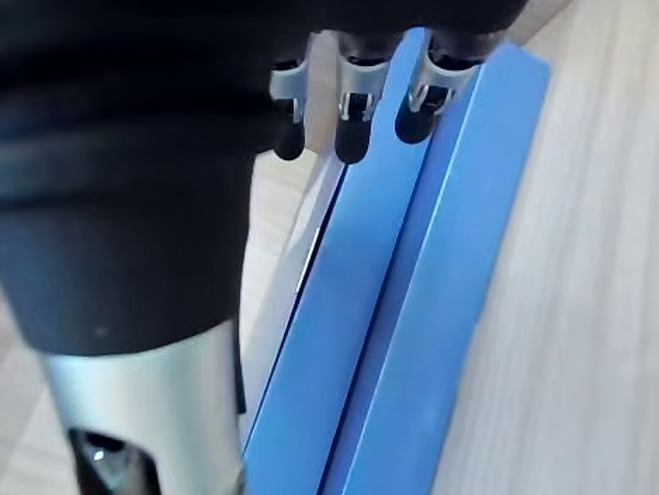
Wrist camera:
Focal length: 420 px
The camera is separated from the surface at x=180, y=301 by 7.3 centimetres.
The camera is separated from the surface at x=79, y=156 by 5.1 centimetres.
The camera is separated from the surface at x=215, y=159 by 6.0 centimetres.
